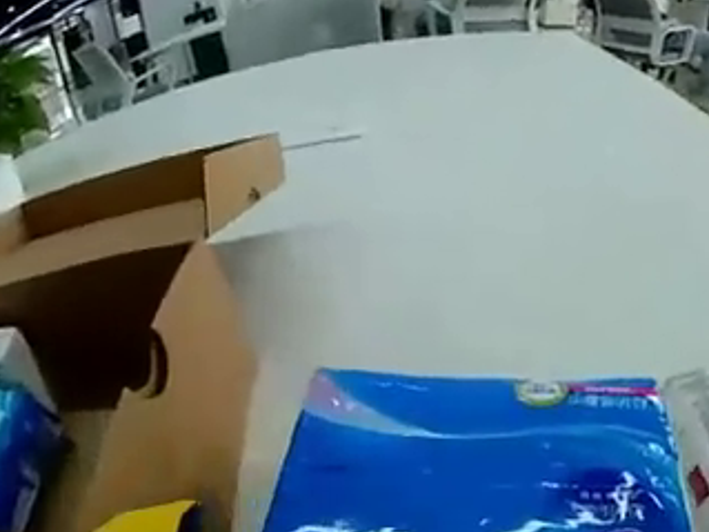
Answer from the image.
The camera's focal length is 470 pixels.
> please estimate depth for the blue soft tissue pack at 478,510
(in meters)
0.115 m.
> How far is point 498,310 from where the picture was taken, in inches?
10.6 in.
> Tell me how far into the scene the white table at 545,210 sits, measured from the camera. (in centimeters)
34.1 cm.
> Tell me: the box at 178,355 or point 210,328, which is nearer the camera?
The box at 178,355.
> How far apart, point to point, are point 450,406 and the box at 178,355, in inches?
4.4 in.
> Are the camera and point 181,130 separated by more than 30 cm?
Yes.
